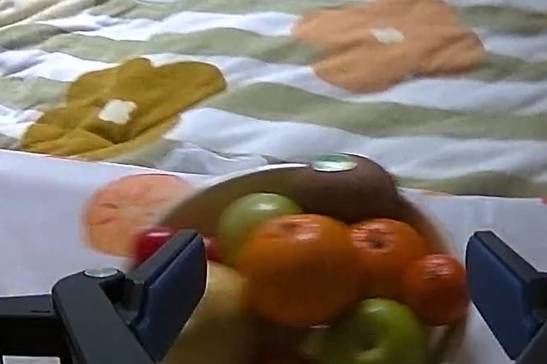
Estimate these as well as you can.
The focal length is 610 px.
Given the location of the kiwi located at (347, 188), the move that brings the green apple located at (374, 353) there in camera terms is 1.1 cm left, 6.8 cm up and 7.9 cm forward.
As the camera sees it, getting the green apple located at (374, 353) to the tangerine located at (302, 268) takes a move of 3.3 cm left, 4.0 cm up and 0.7 cm forward.
